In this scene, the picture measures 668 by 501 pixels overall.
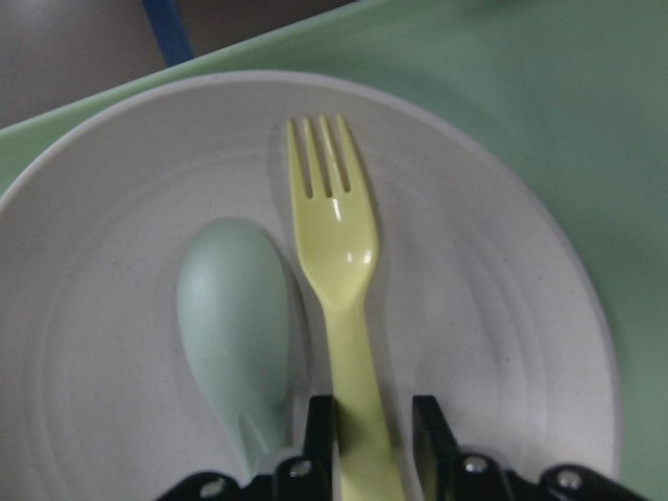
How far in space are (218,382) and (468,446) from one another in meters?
0.082

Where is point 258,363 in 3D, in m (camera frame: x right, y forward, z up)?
(-0.024, 0.149, -0.034)

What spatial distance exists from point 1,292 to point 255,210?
0.081m

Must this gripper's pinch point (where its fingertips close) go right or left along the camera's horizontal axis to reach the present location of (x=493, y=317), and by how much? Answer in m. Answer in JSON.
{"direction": "right", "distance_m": 0.038}

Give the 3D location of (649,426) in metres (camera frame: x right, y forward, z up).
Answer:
(0.104, 0.159, -0.058)

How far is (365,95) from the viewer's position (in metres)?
0.133

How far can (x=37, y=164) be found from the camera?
137 mm

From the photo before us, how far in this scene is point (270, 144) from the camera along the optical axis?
0.501 ft

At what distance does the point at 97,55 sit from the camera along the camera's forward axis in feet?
0.538

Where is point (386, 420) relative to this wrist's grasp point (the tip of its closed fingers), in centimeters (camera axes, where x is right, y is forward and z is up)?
(0.5, 0.1, 0.2)

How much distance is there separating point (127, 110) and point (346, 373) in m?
0.100

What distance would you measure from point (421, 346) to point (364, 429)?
32 millimetres

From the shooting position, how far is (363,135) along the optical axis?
14.5cm

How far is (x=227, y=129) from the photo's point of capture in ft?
0.486

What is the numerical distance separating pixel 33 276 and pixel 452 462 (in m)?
0.135

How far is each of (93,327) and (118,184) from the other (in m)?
0.050

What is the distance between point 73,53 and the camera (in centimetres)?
16.5

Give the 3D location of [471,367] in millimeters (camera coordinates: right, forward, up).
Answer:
(44, 157, -38)

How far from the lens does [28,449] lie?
160 mm

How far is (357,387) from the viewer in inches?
5.91

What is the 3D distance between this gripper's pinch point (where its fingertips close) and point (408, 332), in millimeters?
34

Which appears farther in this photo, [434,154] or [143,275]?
[143,275]
